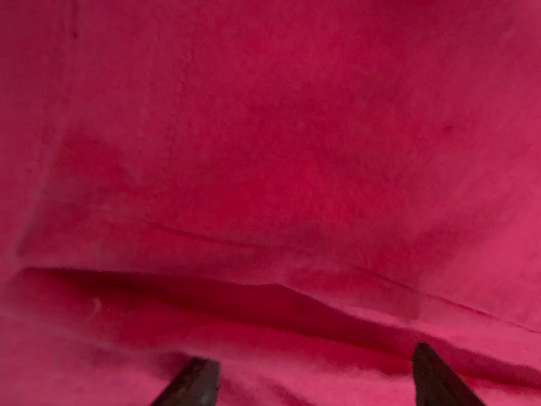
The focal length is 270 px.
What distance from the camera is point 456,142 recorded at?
75mm

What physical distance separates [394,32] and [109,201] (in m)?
0.083

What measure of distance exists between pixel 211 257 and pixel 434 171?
0.070 meters

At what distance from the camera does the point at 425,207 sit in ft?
0.269

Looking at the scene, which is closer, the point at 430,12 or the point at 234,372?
the point at 430,12

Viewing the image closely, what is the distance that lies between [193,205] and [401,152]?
0.060 metres

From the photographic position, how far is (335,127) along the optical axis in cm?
7.4

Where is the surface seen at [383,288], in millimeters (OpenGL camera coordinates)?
(39, -28, -90)

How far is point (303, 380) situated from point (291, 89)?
9.6 centimetres

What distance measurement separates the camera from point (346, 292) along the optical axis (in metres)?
0.091

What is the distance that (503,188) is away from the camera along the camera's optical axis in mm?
80

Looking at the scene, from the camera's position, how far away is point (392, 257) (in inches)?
3.41

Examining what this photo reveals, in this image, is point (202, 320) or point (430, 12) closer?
point (430, 12)

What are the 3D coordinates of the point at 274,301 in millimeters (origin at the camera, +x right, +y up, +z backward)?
(2, -31, -93)

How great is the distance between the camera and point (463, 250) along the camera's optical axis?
0.086 m

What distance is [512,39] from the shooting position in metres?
0.066

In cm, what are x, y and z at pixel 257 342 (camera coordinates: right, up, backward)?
(-0.3, -4.2, -9.0)

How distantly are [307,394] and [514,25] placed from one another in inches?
5.23

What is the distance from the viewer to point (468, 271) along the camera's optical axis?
0.291ft
